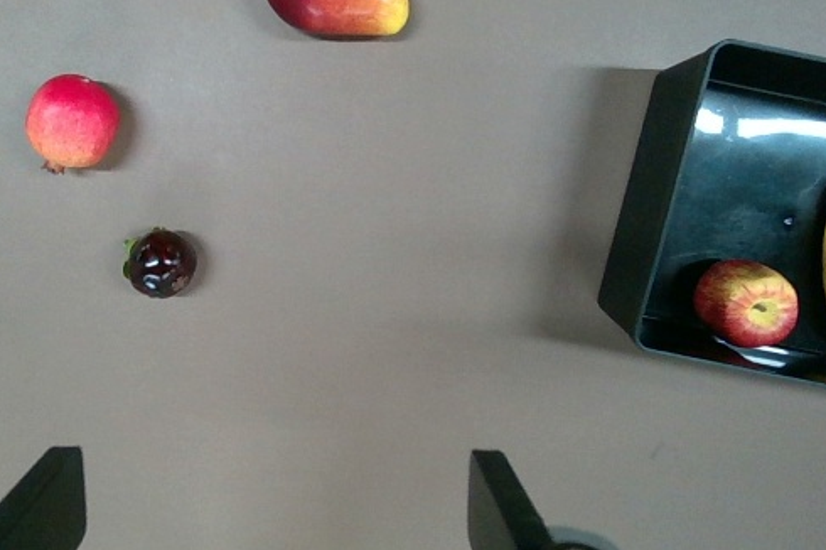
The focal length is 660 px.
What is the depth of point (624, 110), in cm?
57.9
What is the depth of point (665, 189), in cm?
50.6
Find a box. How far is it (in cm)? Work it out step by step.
Position in the image: (740, 169)
Edges: (720, 363), (776, 49)
Size in the image = sqrt((776 - 720)^2 + (363 - 49)^2) = 319 px
True size: about 25.4 cm
Distance = focal length * true size / size in the image = 660 * 25.4 / 319 = 52.6 cm
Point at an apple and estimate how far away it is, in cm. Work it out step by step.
Position in the image: (747, 304)
Edges: (716, 334), (778, 272)
Size in the image = sqrt((778 - 716)^2 + (334 - 272)^2) = 88 px
True size: about 7.1 cm
Distance = focal length * true size / size in the image = 660 * 7.1 / 88 = 53.2 cm
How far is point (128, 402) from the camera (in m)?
0.633
